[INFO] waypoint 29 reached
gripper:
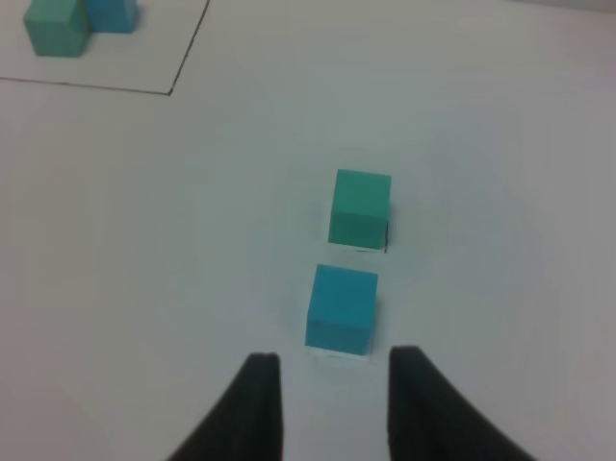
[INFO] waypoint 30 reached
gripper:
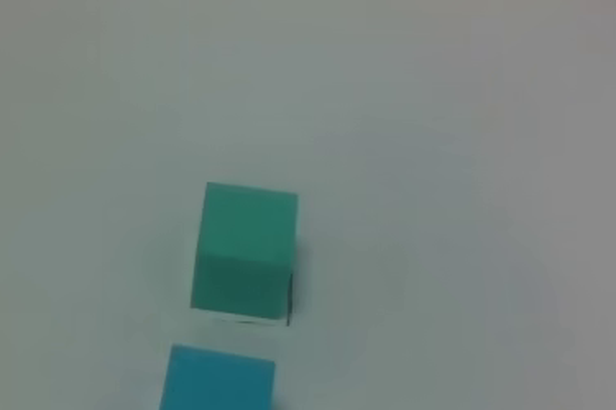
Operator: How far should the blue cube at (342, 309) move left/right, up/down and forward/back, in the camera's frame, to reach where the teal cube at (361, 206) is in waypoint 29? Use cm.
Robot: right: 1.7 cm, then up: 6.7 cm, then forward: 5.2 cm
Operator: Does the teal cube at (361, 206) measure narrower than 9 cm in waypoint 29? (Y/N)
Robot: Y
